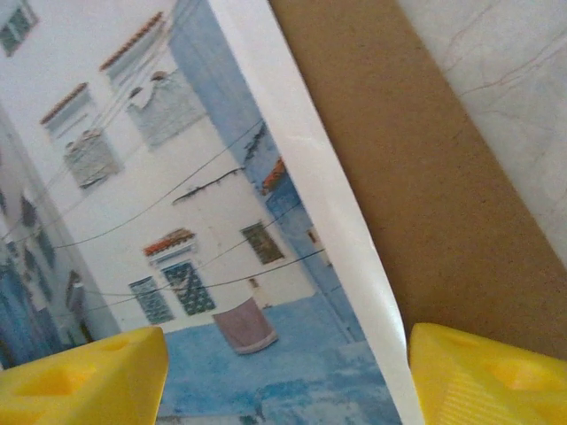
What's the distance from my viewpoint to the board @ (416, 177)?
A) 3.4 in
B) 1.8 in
A) 3.4 in
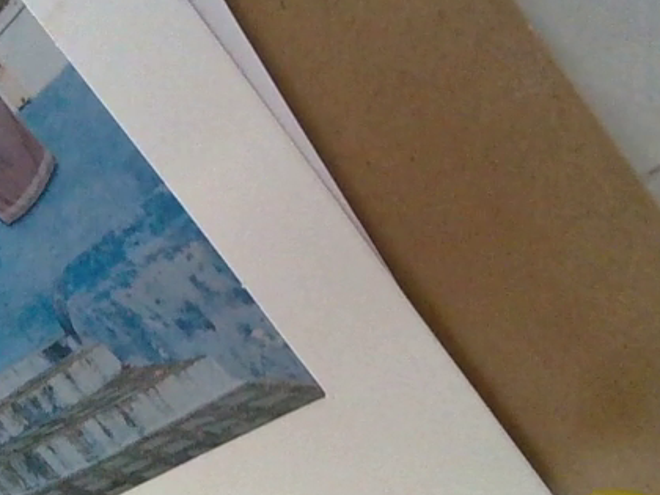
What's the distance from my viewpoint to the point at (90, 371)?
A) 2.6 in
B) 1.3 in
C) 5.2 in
C) 5.2 in
